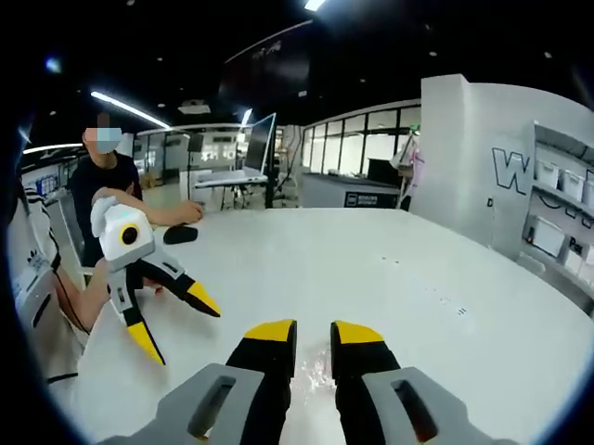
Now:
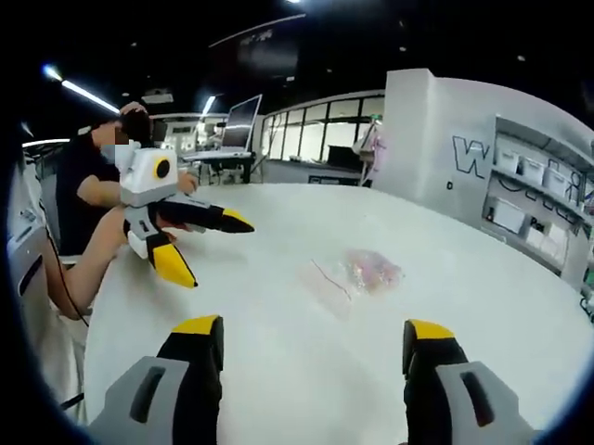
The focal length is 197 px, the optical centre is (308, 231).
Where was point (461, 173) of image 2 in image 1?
[502, 189]
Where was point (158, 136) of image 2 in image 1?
[195, 146]
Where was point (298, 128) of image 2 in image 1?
[338, 140]
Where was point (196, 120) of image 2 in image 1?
[236, 131]
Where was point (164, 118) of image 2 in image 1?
[204, 127]
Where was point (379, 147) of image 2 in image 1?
[417, 161]
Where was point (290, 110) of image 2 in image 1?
[329, 121]
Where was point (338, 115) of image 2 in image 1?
[377, 126]
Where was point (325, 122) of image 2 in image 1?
[364, 134]
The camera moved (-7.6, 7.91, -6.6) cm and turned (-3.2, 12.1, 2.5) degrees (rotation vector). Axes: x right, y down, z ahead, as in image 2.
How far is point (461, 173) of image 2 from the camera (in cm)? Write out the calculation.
Match in image 1: (502, 189)
Lens distortion: too large to triangulate
Depth ≈ 234.0 cm
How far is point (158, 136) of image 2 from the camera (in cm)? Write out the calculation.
Match in image 1: (195, 146)
Lens distortion: too large to triangulate
Depth ≈ 243.9 cm
